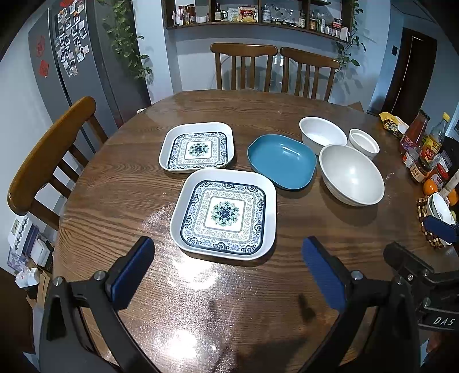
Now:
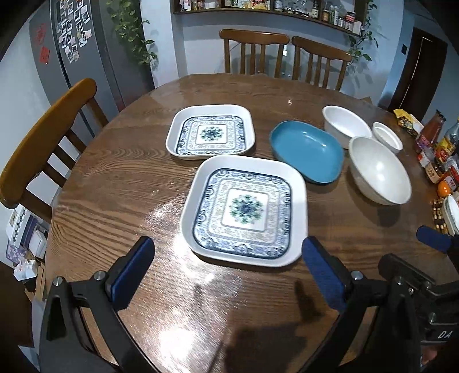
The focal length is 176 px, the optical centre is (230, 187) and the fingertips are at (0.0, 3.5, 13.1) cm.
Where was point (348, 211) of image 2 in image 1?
[320, 213]
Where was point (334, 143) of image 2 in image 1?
[308, 152]
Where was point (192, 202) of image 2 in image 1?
[180, 209]
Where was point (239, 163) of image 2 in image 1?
[220, 175]
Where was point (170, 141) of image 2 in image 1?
[162, 157]
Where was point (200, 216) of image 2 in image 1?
[186, 220]
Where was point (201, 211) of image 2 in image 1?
[188, 216]
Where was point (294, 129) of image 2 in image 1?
[271, 141]
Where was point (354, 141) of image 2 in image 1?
[325, 149]
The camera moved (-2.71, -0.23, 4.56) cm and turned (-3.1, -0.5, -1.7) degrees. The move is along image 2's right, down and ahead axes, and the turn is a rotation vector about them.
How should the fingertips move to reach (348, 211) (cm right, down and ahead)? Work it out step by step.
Match in image 1: (320, 213)
Lens distortion: too large to triangulate
Depth ≈ 22.4 cm
Right of the camera ≈ 18.1 cm
Down from the camera ≈ 3.7 cm
From the fingertips = (right, down, depth) - fingertips = (18.1, 3.7, 22.4) - (0.0, 3.5, 13.1) = (18.1, 0.2, 9.3) cm
Is that point where the fingertips would close? no
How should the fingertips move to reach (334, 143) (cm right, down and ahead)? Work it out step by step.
Match in image 1: (308, 152)
Lens distortion: too large to triangulate
Depth ≈ 27.4 cm
Right of the camera ≈ 18.9 cm
Down from the camera ≈ -8.1 cm
From the fingertips = (right, down, depth) - fingertips = (18.9, -8.1, 27.4) - (0.0, 3.5, 13.1) = (18.9, -11.6, 14.3) cm
Is that point where the fingertips would close? no
